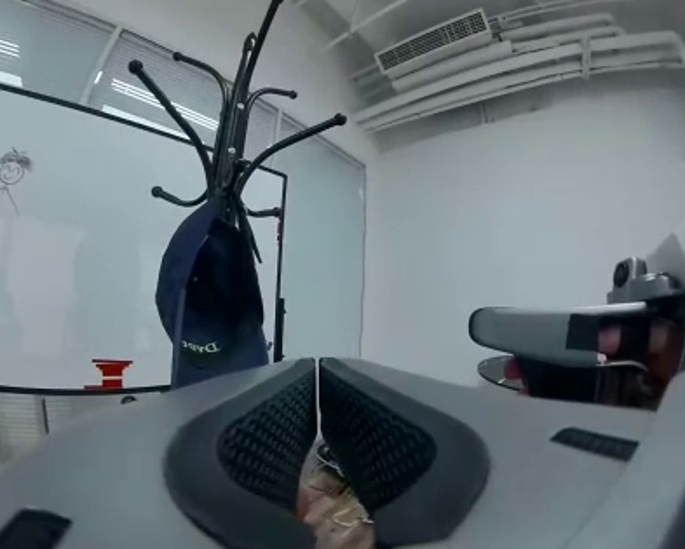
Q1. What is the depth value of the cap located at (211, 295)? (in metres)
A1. 0.36

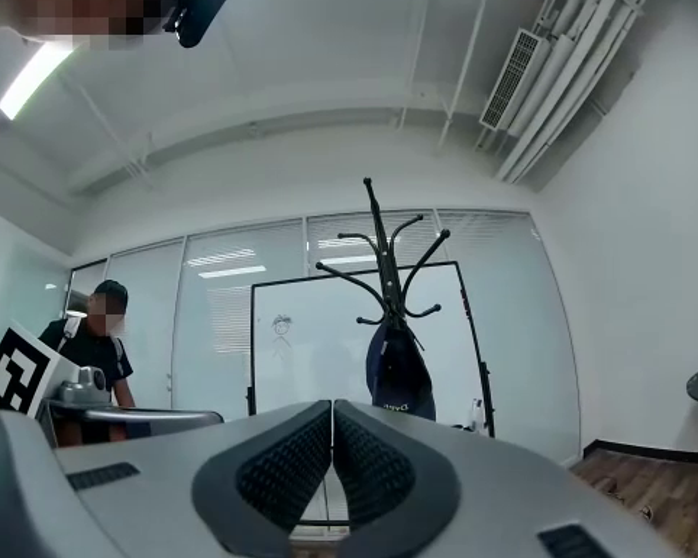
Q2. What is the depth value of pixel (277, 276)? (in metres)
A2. 1.56

